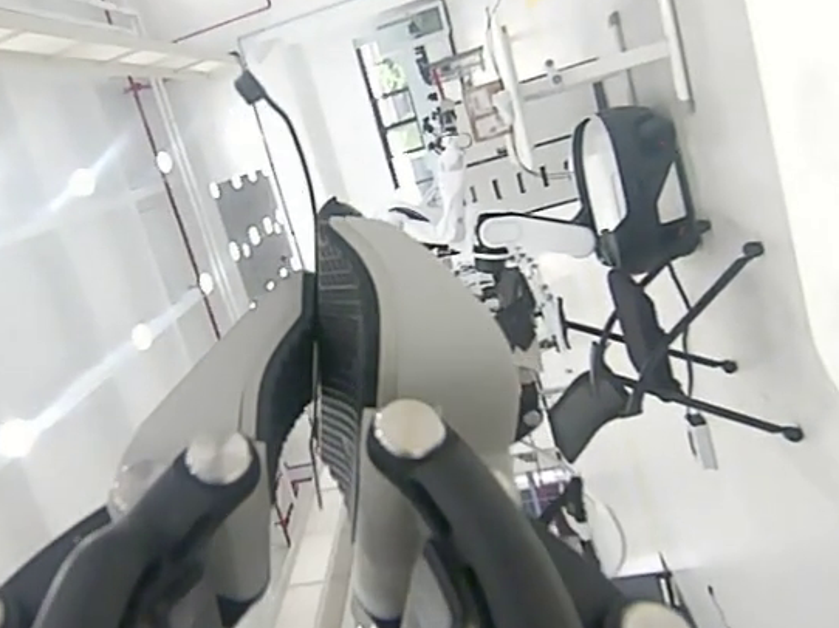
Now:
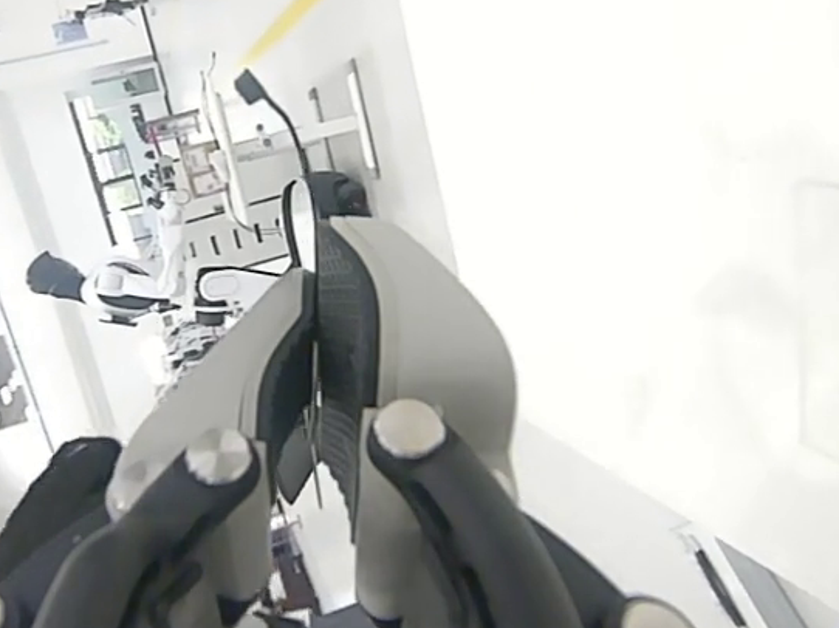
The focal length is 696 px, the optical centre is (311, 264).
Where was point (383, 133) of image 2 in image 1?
[700, 59]
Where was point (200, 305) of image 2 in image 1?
[480, 251]
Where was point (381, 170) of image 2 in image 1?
[696, 102]
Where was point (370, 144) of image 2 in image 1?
[684, 72]
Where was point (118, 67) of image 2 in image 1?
[403, 9]
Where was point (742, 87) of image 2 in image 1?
out of view
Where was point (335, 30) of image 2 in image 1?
out of view
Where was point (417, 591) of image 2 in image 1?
on the gripper
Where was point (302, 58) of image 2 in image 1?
out of view
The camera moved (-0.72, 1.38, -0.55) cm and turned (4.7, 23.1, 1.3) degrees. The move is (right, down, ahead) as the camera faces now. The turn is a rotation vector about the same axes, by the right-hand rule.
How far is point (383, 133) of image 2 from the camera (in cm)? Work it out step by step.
Match in image 1: (700, 59)
Lens distortion: small
Corrected for the turn = (700, 59) rotated by (-4.7, -23.1, -1.3) degrees = (378, 136)
Disparity in x = 378 - 383 = -5 px, too small to triangulate
Depth ≈ 272.6 cm
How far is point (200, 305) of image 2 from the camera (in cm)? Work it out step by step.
Match in image 1: (480, 251)
Lens distortion: small
Corrected for the turn = (480, 251) rotated by (-4.7, -23.1, -1.3) degrees = (195, 308)
Disparity in x = 195 - 200 = -5 px, too small to triangulate
Depth ≈ 341.0 cm
